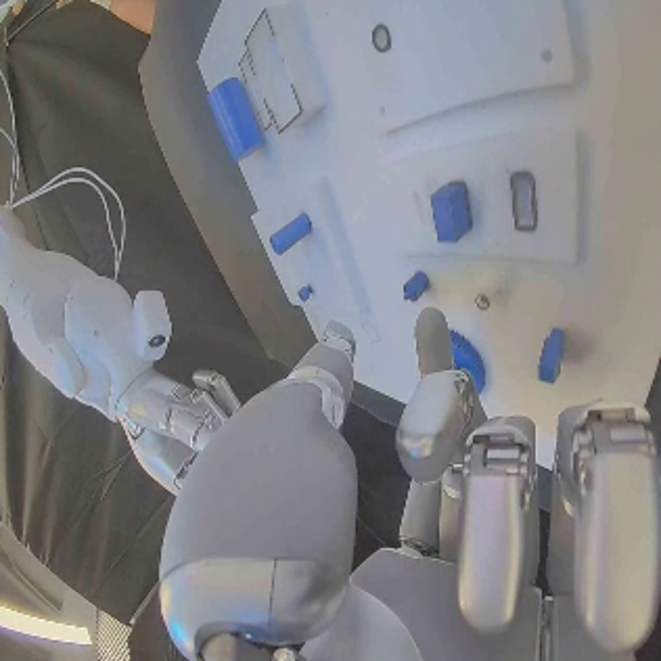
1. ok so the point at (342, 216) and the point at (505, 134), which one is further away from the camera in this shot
point at (342, 216)
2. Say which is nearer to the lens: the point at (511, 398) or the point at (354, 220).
point at (511, 398)
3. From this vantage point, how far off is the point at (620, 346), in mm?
98
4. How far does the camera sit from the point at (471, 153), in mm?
120
